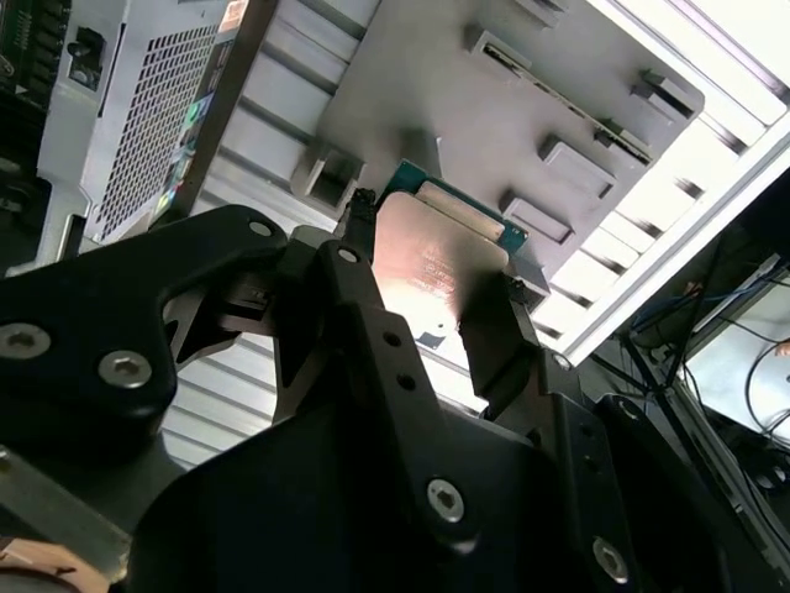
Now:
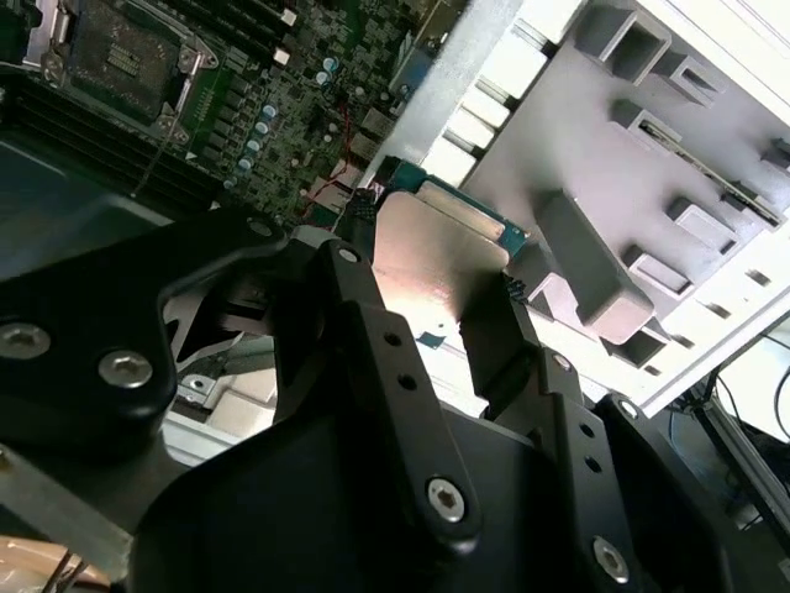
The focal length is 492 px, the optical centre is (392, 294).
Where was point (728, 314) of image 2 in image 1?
[624, 270]
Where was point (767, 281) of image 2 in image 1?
[659, 232]
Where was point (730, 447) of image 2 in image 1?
[695, 437]
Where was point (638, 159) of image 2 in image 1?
[500, 94]
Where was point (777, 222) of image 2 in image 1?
[647, 161]
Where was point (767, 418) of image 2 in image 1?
[738, 407]
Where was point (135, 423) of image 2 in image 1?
on the gripper
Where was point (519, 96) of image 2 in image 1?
[364, 24]
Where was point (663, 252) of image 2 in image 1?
[542, 199]
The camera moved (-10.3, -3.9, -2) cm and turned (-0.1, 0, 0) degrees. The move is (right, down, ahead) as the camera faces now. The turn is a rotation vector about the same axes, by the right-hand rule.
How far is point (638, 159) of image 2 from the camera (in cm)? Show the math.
Match in image 1: (500, 94)
Lens distortion: small
With the camera's turn undone = (500, 94) rotated by (0.1, 0, 0) degrees = (500, 93)
Disparity in x = 500 − 638 = -138 px
Pixels from centre = 500 − 392 = 108 px
Depth = (focal length × move right − pixels from centre × move ahead) ÷ disparity = (492 × (-10.3) − 108 × (-2)) ÷ (-138) = (-5067.6 − (-216)) ÷ (-138) = -4851.6 ÷ (-138) = 35.2 cm
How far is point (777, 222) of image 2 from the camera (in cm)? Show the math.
Match in image 1: (647, 161)
Lens distortion: small
With the camera's turn undone = (647, 161) rotated by (0.1, 0, 0) degrees = (647, 160)
Disparity in x = 647 − 777 = -130 px
Pixels from centre = 647 − 392 = 255 px
Depth = (focal length × move right − pixels from centre × move ahead) ÷ disparity = (492 × (-10.3) − 255 × (-2)) ÷ (-130) = (-5067.6 − (-510)) ÷ (-130) = -4557.6 ÷ (-130) = 35.1 cm
